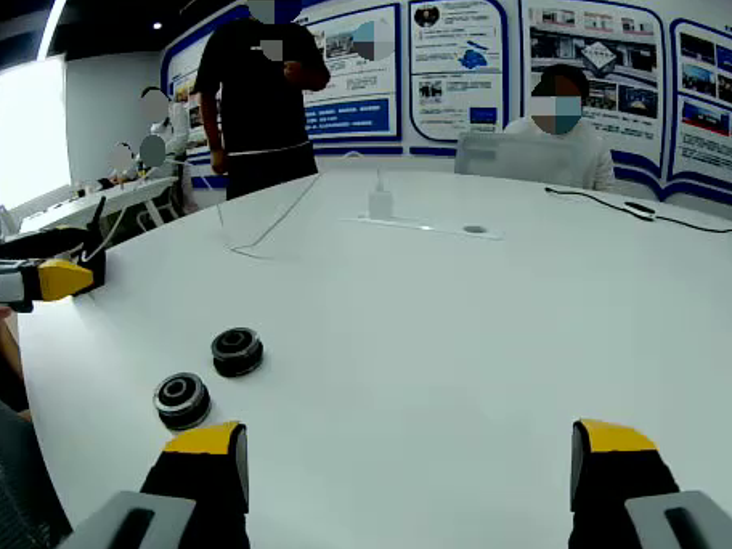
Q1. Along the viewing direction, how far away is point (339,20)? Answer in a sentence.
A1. Point (339,20) is at a depth of 207.9 centimeters.

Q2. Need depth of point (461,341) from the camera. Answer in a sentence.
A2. Looking through the camera, point (461,341) is about 26.8 centimeters away.

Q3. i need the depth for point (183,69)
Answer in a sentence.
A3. Measured from the camera, point (183,69) is 311.5 centimeters away.

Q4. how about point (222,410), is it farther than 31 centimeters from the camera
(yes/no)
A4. No.

